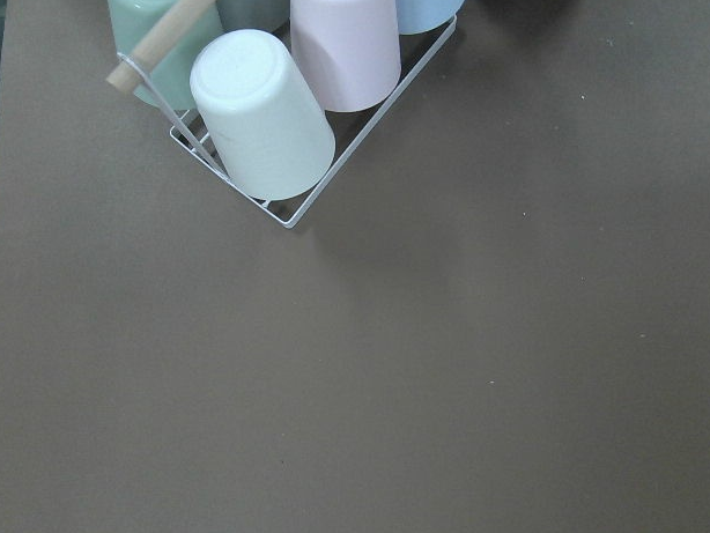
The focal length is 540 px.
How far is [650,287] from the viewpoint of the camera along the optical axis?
1.342ft

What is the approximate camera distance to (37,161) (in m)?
0.476

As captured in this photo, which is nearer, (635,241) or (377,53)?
(377,53)

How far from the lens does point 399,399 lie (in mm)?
410

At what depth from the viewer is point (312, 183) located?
1.158ft

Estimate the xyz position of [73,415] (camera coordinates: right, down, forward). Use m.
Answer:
(-0.225, 0.119, 0.430)

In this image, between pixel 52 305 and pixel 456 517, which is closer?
pixel 456 517

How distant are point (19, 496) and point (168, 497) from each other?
12.2cm

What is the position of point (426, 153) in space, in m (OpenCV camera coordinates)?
(0.059, -0.094, 0.445)

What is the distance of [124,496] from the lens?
0.414m

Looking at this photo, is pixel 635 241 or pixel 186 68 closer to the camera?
pixel 186 68

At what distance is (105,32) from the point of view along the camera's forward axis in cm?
49.4

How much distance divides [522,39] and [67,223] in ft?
1.371

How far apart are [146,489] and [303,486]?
12.3 centimetres

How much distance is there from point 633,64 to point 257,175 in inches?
12.98

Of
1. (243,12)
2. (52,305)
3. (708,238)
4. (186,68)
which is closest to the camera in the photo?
(186,68)

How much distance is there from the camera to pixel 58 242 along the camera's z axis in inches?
18.08

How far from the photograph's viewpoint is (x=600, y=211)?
1.389ft

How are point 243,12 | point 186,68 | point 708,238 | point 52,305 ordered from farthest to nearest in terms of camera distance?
point 52,305 → point 708,238 → point 243,12 → point 186,68

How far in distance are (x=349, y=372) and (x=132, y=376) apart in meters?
0.175

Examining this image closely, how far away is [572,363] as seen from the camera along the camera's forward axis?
1.324 ft

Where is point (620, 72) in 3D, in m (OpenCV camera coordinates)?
(0.219, -0.160, 0.444)

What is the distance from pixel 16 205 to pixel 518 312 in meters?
0.434
